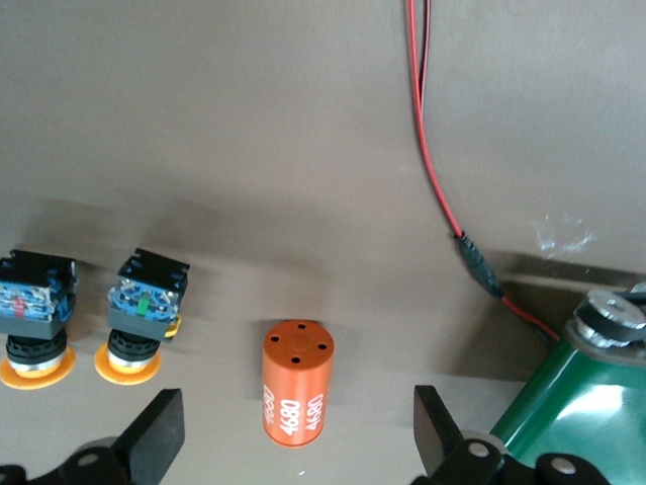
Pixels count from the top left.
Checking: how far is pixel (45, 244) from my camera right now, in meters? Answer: 0.226 meters
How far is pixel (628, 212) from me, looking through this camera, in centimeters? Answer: 23.7 centimeters
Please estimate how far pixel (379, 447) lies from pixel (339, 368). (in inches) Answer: 4.6 inches
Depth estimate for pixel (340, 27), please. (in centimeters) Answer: 17.6 centimeters
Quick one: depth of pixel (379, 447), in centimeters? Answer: 35.4 centimeters
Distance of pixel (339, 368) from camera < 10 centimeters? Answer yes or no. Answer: no
